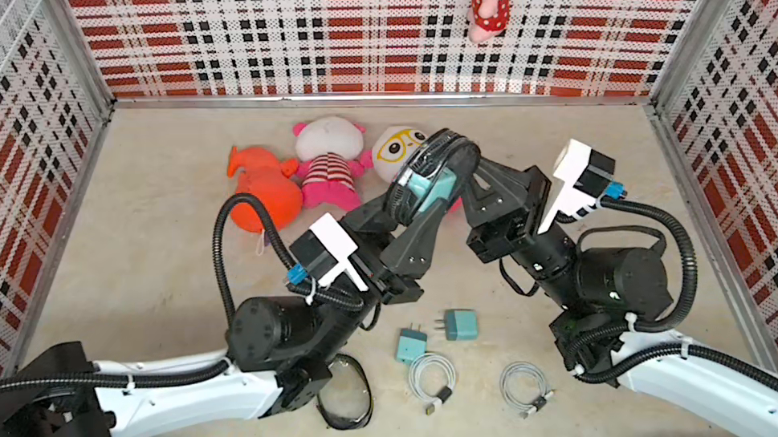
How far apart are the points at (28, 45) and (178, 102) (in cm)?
33.5
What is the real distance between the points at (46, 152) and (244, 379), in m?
0.73
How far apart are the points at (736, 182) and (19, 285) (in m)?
1.25
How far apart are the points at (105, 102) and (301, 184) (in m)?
0.51
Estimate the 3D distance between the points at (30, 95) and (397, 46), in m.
0.69
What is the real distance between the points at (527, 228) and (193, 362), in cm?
32.8
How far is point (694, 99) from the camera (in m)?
1.17
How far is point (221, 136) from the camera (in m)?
1.20
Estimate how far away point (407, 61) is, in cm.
124.8
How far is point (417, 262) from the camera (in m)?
0.56
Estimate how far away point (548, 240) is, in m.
0.58
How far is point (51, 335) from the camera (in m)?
0.92
